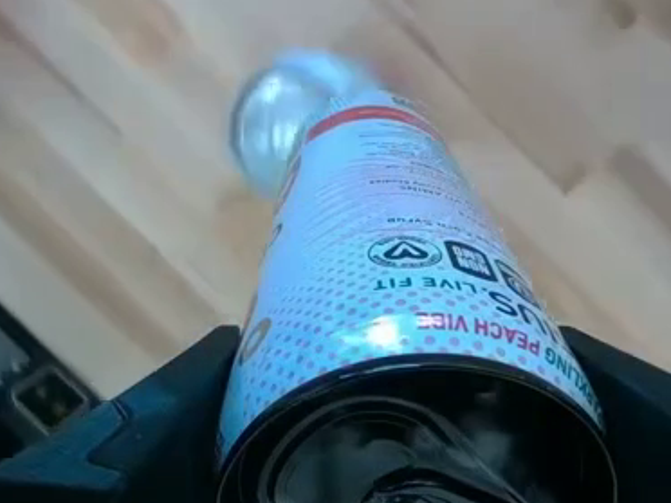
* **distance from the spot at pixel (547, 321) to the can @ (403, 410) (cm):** 2.9
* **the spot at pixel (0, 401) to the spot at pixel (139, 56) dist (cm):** 27.6
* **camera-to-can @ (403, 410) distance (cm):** 7.4
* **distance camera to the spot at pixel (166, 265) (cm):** 42.3
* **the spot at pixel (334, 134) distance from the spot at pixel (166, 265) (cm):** 29.5
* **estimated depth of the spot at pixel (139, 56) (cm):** 38.4
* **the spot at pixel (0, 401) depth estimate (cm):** 44.6
